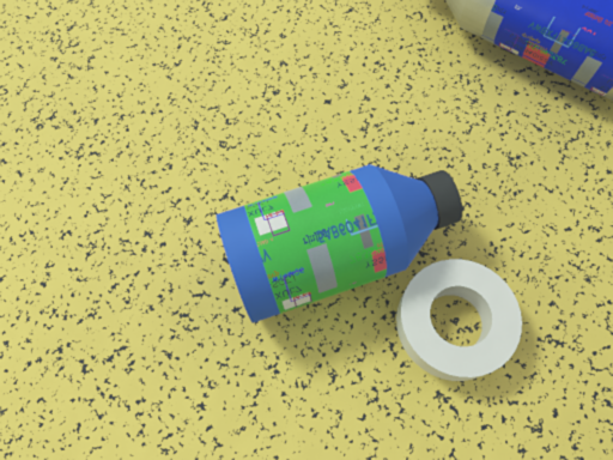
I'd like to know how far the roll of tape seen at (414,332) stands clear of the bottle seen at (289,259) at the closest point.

~0.006m

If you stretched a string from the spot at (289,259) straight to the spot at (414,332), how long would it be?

~0.078m

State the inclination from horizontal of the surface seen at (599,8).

~35°

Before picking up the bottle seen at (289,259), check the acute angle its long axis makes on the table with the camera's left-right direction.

~19°

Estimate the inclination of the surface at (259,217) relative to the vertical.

~68°

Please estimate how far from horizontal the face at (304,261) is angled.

~35°

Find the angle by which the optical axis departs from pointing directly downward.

~22°

